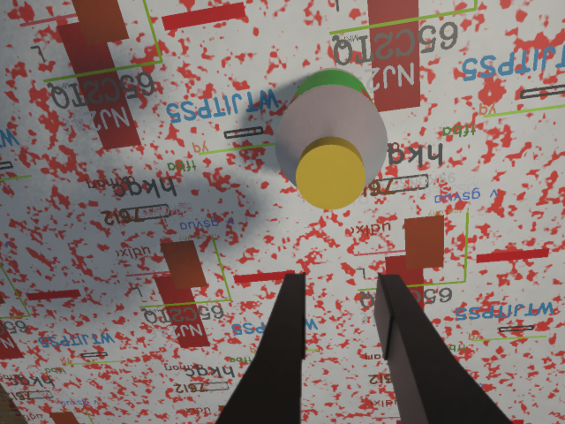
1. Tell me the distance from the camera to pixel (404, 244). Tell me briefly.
The camera depth at pixel (404, 244) is 0.346 m.
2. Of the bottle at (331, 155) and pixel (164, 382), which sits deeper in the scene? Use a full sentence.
In terms of distance to the camera, between the bottle at (331, 155) and pixel (164, 382) the larger belongs to pixel (164, 382).
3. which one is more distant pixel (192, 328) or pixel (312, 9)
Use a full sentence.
In terms of distance to the camera, between pixel (192, 328) and pixel (312, 9) the larger belongs to pixel (192, 328).
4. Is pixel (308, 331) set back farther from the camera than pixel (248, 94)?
yes
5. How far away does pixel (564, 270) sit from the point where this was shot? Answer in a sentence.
The distance between the camera and pixel (564, 270) comes out to 0.339 m.
